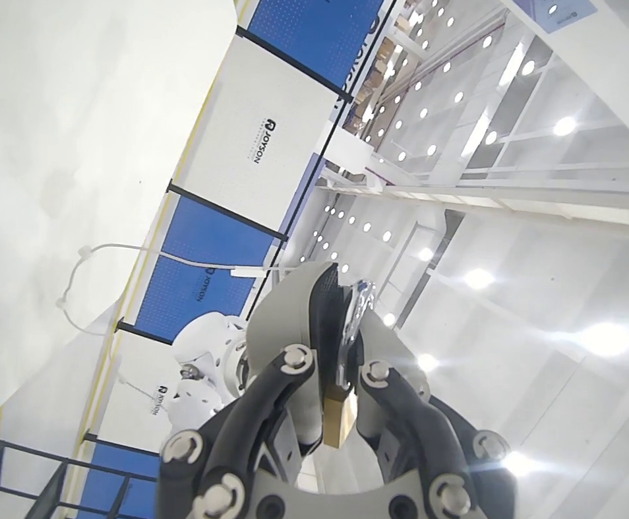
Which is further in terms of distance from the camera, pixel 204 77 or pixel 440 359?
pixel 440 359

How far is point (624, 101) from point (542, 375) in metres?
3.03

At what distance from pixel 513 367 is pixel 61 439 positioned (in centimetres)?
522.8

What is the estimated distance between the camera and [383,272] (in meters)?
5.97

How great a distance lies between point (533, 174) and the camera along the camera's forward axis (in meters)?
3.84

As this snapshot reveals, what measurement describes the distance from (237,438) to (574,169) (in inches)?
183.95

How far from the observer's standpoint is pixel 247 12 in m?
2.94

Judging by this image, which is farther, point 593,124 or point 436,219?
point 436,219

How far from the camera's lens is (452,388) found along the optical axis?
14.603 ft

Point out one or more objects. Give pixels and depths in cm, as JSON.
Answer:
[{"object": "lock", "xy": [335, 416], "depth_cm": 11.1}]

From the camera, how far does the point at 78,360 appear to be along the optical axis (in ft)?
9.00

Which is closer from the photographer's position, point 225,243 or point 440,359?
point 225,243

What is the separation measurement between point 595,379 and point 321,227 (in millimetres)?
5160

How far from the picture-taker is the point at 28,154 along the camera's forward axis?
0.25m

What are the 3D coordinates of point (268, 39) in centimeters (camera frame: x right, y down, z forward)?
(-41.4, -196.5, 300.8)

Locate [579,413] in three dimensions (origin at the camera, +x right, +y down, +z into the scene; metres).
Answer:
(3.047, 1.745, 3.096)

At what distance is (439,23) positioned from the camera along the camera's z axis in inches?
196.99

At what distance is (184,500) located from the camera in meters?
0.06
